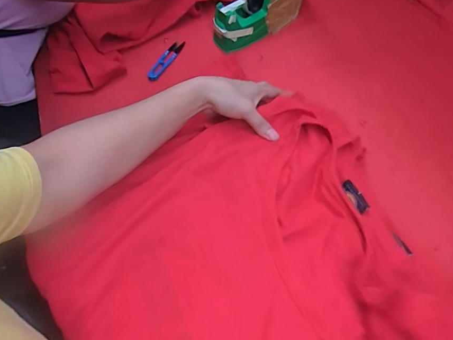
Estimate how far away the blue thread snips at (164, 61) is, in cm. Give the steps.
Edge pixels: (183, 41), (149, 80)
Physical span ≈ 9.4 cm
Span in the image = √((183 − 149)² + (80 − 41)²) = 52 px
Focal length ≈ 340 px
Distance = focal length × physical span / span in the image = 340 × 9.4 / 52 = 61.5 cm
